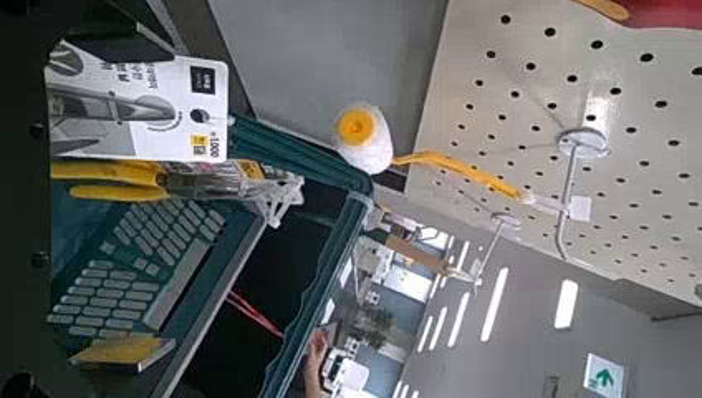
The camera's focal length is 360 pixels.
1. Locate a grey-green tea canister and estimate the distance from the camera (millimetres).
I can't spot any grey-green tea canister.
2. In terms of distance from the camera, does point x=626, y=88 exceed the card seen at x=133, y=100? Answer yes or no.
yes
